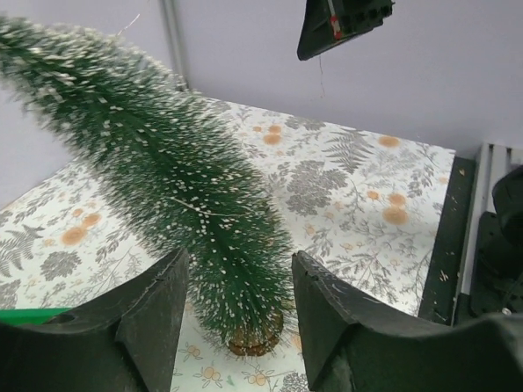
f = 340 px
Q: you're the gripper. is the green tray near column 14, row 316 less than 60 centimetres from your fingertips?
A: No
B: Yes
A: B
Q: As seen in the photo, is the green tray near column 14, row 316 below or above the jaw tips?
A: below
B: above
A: A
